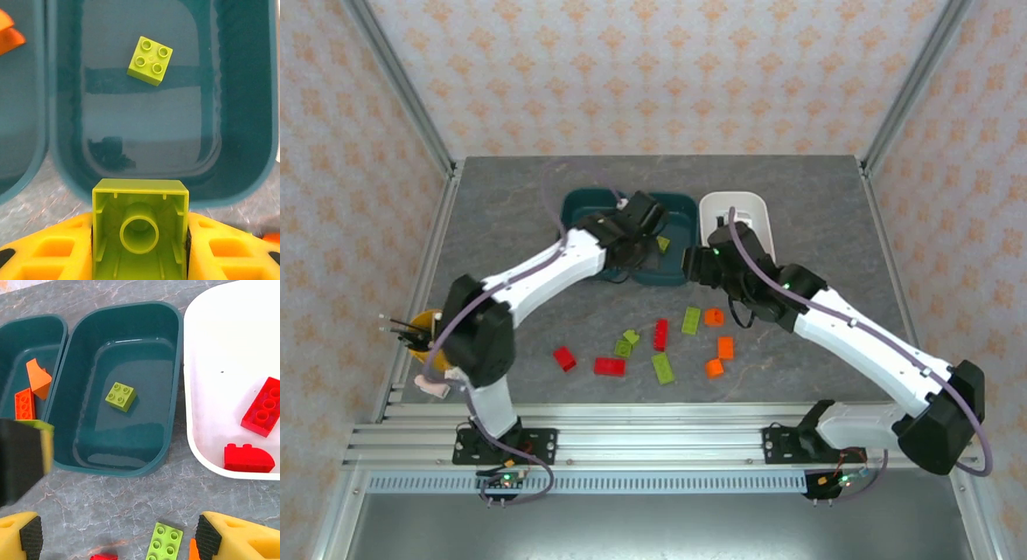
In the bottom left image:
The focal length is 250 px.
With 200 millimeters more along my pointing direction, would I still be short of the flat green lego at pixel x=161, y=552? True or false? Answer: False.
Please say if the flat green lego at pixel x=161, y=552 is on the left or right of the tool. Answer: right
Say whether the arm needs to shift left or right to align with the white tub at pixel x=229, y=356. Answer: right
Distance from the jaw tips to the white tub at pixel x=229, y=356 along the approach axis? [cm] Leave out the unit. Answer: 28.2
